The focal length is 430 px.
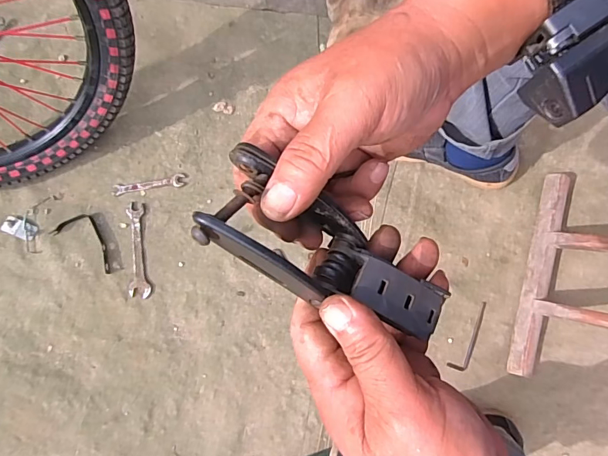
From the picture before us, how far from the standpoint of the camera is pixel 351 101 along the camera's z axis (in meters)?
0.177

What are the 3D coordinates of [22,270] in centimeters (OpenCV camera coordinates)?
(-43.2, 6.5, 65.2)

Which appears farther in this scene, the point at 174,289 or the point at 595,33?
the point at 174,289

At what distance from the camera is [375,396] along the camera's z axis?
18.3 centimetres

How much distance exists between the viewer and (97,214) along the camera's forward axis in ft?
2.222

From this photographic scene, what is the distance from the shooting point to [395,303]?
21.4 centimetres

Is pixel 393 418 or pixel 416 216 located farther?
pixel 416 216

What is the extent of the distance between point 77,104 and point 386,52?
0.568m

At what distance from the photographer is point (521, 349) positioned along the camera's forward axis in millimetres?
640

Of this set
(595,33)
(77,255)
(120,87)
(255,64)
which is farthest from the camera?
(255,64)

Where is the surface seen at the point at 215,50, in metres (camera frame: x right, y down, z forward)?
(-0.154, -0.309, 0.739)

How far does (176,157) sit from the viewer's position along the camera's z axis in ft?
2.290

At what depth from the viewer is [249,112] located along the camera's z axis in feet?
2.367

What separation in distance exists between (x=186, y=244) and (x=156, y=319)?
4.88 inches

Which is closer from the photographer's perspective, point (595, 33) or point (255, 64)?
point (595, 33)

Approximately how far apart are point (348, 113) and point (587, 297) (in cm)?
67.7

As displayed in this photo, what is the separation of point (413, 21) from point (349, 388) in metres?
0.172

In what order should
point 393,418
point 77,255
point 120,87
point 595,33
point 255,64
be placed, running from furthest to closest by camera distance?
point 255,64, point 77,255, point 120,87, point 595,33, point 393,418

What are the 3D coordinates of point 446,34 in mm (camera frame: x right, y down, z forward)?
(66, -89, 197)

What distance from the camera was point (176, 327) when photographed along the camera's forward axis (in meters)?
0.653

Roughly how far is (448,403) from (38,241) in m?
0.677

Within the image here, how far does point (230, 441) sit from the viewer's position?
2.028 feet

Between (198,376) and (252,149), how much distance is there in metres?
0.527
